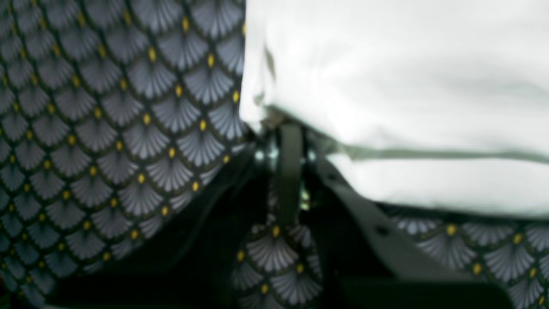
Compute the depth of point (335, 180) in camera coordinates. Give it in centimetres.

8.5cm

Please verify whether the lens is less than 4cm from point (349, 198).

nope

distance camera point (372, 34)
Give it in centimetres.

12.4cm

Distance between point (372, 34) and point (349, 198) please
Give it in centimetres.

9.7cm

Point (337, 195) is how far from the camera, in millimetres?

76mm

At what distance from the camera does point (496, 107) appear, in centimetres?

12.0cm

